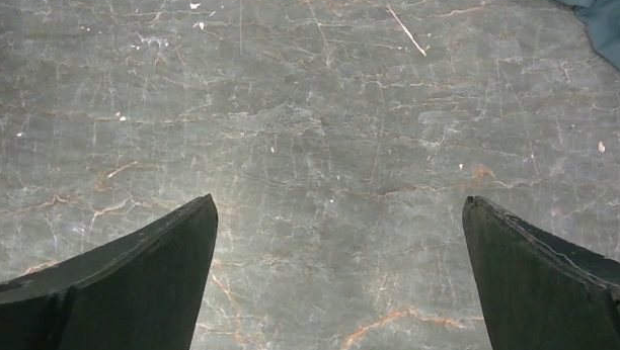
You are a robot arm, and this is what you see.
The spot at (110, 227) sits 46cm from the camera.
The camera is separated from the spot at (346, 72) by 45cm.
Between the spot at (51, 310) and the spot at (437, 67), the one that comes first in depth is the spot at (51, 310).
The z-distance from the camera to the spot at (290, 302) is 43cm.
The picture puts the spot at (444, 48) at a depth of 44cm.
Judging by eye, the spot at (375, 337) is 42cm from the camera.
